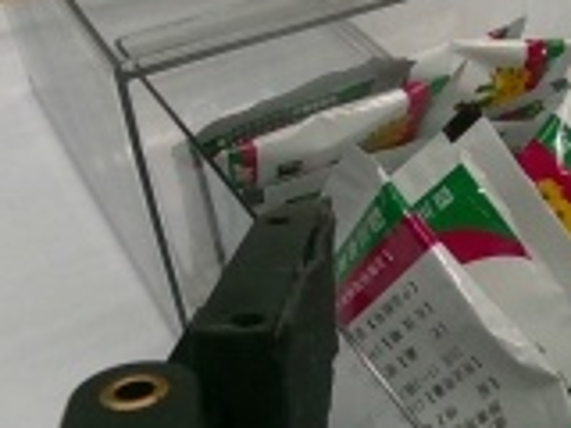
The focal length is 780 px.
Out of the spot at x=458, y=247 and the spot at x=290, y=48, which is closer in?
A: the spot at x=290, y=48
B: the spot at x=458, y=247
B
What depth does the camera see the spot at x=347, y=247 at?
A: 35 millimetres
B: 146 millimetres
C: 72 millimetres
B
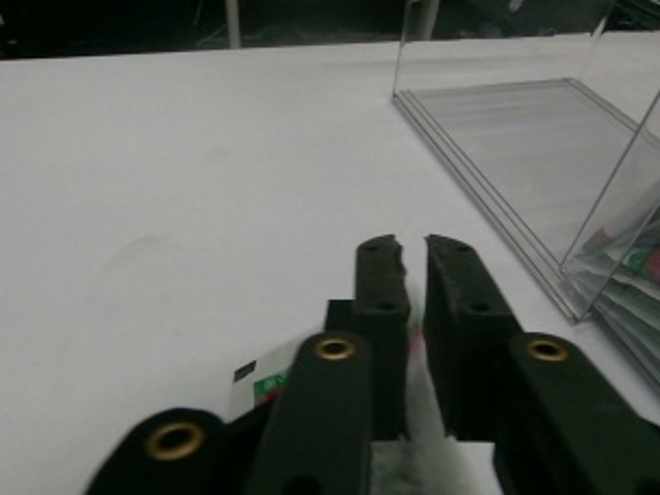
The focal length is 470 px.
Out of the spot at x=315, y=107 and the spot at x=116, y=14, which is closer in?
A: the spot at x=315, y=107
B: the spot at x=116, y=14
A
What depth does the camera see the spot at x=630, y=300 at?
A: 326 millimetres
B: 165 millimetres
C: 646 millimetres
B
